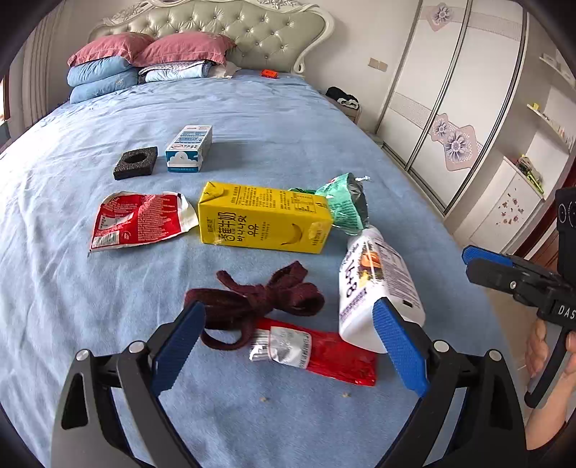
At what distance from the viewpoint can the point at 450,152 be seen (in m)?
1.154

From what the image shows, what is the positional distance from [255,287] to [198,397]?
94 millimetres

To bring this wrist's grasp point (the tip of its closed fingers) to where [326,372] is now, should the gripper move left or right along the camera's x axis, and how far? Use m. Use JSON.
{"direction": "right", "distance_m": 0.027}

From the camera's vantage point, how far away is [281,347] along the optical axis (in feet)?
0.443

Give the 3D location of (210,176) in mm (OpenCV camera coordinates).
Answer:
(-112, -92, 292)

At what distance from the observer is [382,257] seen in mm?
159

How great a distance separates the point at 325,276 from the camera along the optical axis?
0.211m

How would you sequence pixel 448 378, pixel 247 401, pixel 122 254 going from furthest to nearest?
pixel 122 254 > pixel 247 401 > pixel 448 378

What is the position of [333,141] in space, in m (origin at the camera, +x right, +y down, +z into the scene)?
(0.106, -0.237, 0.482)

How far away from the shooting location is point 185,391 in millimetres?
116

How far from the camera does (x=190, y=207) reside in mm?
233

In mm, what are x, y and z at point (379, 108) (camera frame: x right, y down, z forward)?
(911, -1324, 1800)

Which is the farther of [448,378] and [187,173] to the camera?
[187,173]

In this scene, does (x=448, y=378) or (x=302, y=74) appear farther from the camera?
(x=302, y=74)

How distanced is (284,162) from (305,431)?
14.13 inches

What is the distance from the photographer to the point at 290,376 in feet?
0.461

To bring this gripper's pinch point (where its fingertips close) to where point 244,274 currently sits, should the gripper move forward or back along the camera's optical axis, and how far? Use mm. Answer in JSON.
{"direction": "forward", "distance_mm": 64}

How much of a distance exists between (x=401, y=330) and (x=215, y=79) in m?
1.342

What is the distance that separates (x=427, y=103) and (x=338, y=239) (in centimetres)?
181.2

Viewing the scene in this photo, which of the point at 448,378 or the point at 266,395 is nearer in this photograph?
the point at 448,378

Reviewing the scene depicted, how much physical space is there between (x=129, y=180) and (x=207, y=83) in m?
0.910

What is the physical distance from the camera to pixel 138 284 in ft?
0.530

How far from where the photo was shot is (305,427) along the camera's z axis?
114mm

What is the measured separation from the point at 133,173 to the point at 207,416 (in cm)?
32.2

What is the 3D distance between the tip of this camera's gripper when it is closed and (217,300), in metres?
0.046

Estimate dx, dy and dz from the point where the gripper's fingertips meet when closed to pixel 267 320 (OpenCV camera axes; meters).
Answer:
(-0.015, 0.021, 0.018)

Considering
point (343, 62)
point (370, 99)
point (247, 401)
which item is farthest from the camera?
point (370, 99)
